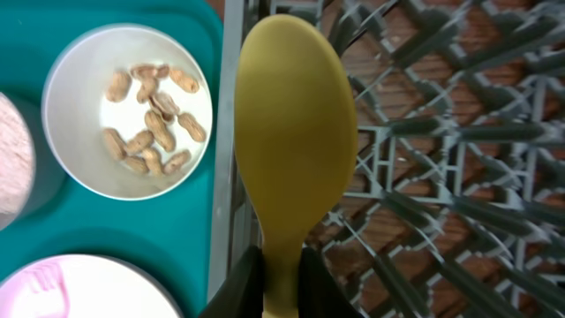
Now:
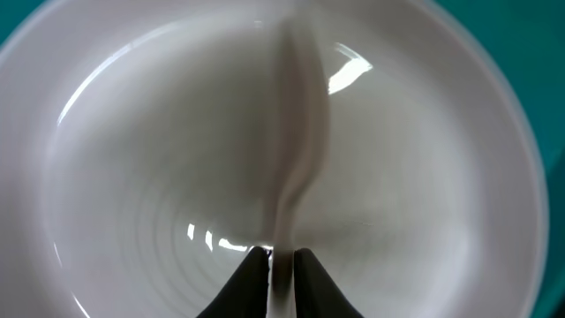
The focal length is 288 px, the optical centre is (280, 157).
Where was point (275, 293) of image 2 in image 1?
out of view
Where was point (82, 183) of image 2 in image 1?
out of view
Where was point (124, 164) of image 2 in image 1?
out of view
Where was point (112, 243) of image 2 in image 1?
out of view
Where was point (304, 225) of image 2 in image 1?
out of view
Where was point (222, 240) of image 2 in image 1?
out of view
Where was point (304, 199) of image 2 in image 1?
out of view
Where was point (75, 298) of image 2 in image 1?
out of view
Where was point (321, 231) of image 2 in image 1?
out of view
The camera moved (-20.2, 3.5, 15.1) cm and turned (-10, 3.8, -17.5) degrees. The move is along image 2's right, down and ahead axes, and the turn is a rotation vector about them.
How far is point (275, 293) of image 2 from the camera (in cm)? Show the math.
Match in image 1: out of view, so can't triangulate
Estimated depth ≈ 9.6 cm
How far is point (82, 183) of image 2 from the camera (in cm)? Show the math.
Match in image 1: out of view, so can't triangulate
Estimated depth ≈ 10.1 cm
